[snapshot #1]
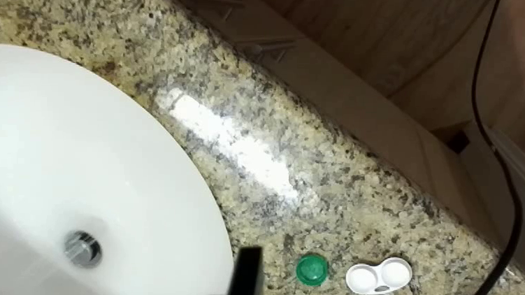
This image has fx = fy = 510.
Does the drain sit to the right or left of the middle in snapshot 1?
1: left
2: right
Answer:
1: left
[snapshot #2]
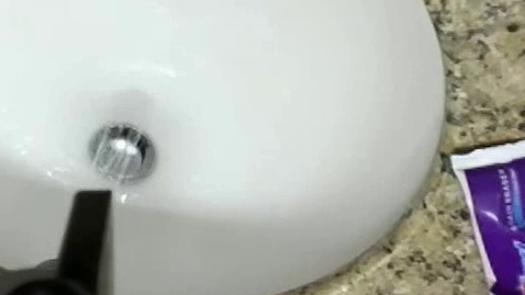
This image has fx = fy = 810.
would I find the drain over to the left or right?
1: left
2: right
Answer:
1: left
